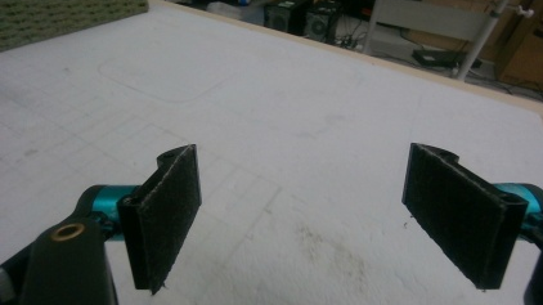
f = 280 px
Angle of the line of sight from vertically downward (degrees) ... 47 deg
